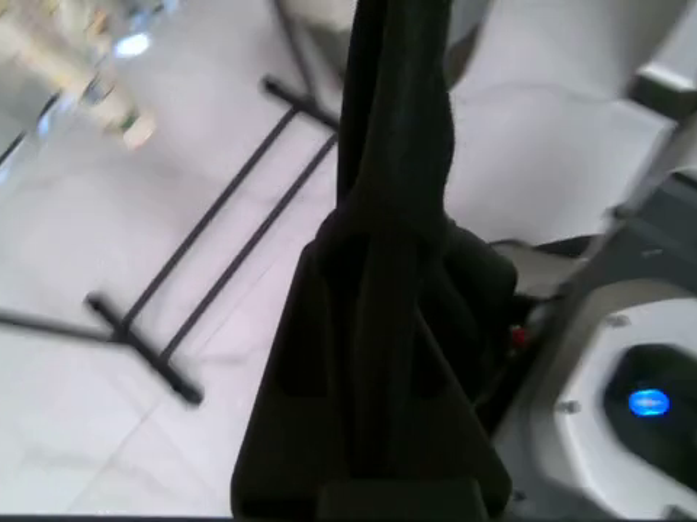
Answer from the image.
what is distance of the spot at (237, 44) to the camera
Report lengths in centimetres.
131.7 centimetres
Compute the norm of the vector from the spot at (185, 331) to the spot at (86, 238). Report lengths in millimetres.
406 millimetres
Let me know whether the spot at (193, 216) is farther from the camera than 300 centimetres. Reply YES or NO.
NO
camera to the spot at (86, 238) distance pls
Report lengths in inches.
47.5 inches
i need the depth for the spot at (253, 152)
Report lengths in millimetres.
1210 millimetres
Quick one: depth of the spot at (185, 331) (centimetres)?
109.4 centimetres
